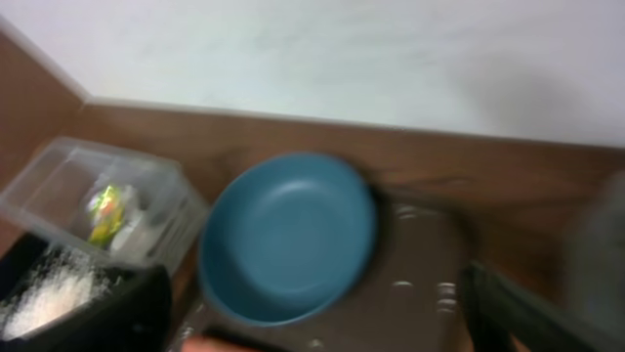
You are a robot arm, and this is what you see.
<question>side-to-side offset of the dark blue plate located at (287, 240) from fingertips
In centimetres, please. A rough figure will do. Digits only. Use signs: + is right.</question>
<answer>-3</answer>
<question>would 40 cm of forward travel leave the gripper short of the dark blue plate located at (287, 240)</question>
<answer>No.</answer>
